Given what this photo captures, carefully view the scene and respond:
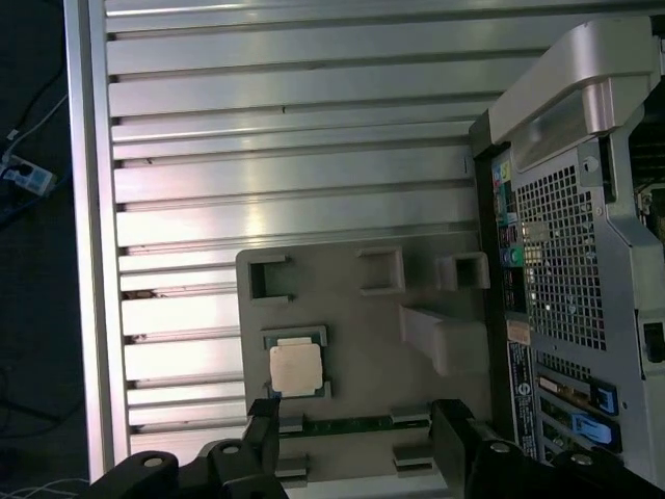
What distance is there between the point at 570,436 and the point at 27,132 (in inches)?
57.81

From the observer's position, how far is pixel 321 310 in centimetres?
36.2

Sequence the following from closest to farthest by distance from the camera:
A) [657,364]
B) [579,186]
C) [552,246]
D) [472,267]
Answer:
[657,364] → [579,186] → [552,246] → [472,267]

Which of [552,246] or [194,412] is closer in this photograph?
[552,246]

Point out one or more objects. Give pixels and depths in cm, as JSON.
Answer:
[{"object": "cpu", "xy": [296, 368], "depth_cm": 34.5}]

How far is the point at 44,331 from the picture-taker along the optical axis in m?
1.151

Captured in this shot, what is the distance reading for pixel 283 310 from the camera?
36.1 cm

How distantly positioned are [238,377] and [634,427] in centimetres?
28.6

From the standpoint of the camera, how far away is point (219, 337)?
365mm

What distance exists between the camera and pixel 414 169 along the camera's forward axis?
0.375m

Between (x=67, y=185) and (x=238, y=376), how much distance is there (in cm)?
109.2

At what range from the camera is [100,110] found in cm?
37.1

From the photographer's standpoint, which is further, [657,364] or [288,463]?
[288,463]

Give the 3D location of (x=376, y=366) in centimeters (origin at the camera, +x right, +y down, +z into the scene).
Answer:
(3.9, 9.8, 36.1)

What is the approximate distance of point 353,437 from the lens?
1.175 feet

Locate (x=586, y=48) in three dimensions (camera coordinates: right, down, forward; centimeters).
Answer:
(13.3, -10.8, 21.3)

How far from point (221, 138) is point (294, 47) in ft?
0.355

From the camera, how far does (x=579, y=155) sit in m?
0.239
